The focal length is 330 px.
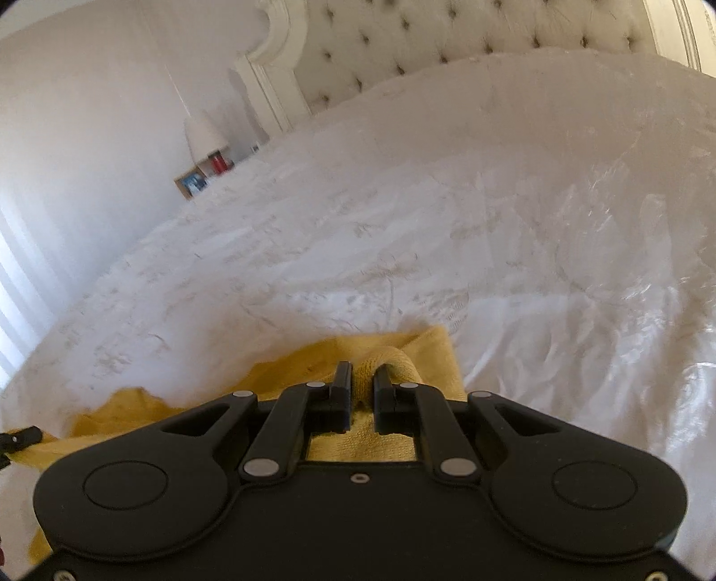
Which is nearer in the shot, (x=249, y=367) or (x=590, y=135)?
(x=249, y=367)

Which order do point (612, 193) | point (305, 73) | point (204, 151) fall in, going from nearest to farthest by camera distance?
point (612, 193) → point (305, 73) → point (204, 151)

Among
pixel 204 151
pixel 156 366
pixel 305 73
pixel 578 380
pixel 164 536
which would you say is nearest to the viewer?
pixel 164 536

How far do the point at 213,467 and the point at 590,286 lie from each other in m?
0.22

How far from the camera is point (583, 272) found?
0.629 ft

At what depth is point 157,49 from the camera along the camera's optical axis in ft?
3.63

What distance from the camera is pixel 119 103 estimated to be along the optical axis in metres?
1.03

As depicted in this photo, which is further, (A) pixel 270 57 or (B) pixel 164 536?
(A) pixel 270 57

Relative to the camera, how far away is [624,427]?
109 mm

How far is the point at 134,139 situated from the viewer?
3.750 ft

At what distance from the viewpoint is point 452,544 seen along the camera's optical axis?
0.04 metres

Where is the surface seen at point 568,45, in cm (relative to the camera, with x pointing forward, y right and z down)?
(57.1, 55.4, -67.7)

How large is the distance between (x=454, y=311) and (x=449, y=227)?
10.7 centimetres

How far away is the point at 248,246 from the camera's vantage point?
42.9cm

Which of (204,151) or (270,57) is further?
(204,151)

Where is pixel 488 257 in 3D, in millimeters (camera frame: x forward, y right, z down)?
(245, 97, -29)

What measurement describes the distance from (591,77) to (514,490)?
2.356ft

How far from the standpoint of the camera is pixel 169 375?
0.27 m

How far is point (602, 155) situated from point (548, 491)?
38.3 cm

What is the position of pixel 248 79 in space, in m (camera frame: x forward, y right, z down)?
(1.088, -0.474, -0.884)

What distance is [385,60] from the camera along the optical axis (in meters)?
0.85

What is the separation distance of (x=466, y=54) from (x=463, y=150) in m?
0.61

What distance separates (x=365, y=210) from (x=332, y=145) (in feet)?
1.24
